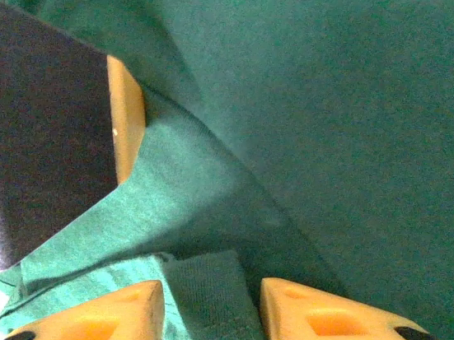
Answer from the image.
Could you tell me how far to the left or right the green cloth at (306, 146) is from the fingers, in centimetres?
2.5 cm to the right.
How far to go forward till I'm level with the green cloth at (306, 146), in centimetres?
1.2 cm from the fingertips.
